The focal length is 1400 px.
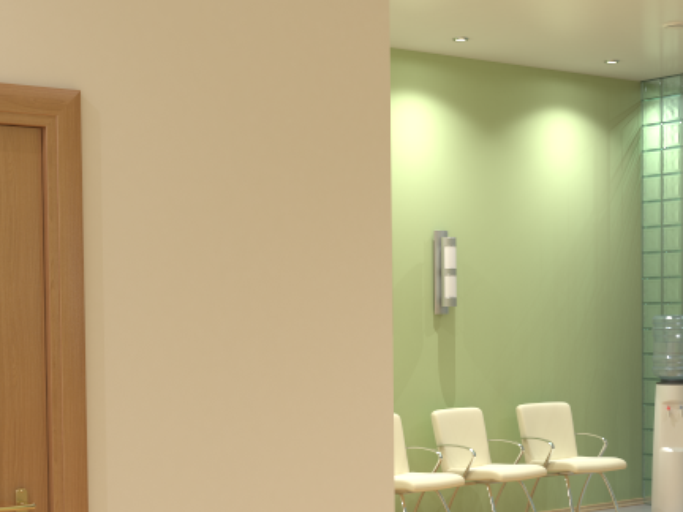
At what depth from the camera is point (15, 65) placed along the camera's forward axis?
3.43 metres

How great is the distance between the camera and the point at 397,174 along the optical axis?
9.66 meters

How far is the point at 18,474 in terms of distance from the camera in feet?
11.1

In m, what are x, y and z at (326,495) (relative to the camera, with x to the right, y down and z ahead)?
(-0.04, 0.69, 3.98)

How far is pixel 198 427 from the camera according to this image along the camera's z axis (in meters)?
3.72

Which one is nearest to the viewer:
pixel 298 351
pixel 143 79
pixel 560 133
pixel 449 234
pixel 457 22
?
pixel 143 79

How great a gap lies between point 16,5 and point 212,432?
3.96ft

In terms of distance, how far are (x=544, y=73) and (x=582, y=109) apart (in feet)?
1.56

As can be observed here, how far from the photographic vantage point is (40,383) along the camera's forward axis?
3.44m

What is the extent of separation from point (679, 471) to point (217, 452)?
6.91 metres

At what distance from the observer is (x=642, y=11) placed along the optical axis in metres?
8.68

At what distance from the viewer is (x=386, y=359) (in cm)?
414

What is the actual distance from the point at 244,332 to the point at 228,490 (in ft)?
1.42

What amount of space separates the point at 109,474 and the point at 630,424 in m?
8.12

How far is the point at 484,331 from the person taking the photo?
10121mm

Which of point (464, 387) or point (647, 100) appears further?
point (647, 100)

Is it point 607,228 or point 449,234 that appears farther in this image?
point 607,228

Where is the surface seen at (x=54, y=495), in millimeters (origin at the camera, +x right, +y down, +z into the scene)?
(-712, 593, 3424)

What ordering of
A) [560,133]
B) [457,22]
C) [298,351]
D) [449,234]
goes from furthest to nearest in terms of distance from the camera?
[560,133] > [449,234] > [457,22] > [298,351]

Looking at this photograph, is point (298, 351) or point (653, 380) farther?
point (653, 380)

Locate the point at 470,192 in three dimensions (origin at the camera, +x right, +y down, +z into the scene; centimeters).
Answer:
(91, -45, 1008)

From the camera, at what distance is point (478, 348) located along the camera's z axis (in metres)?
10.1

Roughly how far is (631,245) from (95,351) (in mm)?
8174
